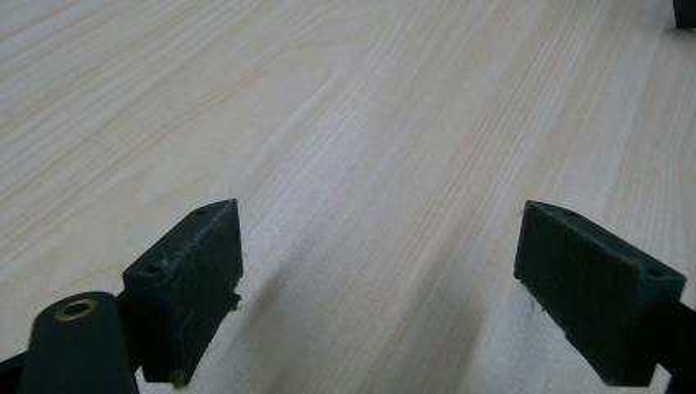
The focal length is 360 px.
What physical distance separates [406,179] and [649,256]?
0.271 ft

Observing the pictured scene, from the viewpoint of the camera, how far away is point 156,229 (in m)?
0.126

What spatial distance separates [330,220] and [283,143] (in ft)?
0.130

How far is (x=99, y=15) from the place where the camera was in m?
0.179

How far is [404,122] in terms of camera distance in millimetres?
153

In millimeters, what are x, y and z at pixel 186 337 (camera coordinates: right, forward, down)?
(-30, 67, 26)

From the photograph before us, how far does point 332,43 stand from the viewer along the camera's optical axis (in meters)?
0.175

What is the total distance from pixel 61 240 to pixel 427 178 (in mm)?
134

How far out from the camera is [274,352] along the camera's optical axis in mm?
108

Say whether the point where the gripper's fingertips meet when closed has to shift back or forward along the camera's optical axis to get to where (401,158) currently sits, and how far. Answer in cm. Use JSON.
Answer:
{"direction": "forward", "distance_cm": 3.1}

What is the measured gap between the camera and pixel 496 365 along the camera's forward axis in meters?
0.109

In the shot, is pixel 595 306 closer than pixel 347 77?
Yes

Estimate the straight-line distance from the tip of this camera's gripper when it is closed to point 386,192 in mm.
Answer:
25

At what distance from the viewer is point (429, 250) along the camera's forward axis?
0.126 m

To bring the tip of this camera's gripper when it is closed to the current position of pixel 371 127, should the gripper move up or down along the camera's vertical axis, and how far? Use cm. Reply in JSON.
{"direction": "up", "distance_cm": 3.7}

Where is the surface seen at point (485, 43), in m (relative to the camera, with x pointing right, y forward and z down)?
(0.069, 0.180, -0.078)

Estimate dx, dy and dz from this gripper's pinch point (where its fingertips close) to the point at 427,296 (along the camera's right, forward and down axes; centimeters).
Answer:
(1.7, 0.4, 2.5)

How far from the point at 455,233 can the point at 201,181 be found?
0.319 ft

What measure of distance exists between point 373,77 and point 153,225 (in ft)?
0.364

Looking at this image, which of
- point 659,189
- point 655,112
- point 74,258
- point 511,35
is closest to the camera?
point 74,258

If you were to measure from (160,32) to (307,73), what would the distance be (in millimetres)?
79

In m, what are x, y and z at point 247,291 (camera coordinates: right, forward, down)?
(-0.033, 0.117, 0.031)

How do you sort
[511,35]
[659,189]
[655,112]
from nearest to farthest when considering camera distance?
1. [659,189]
2. [655,112]
3. [511,35]

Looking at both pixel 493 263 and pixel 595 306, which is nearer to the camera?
pixel 595 306

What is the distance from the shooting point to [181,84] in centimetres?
15.9

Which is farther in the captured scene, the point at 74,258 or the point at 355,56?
the point at 355,56

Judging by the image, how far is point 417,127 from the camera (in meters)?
0.152
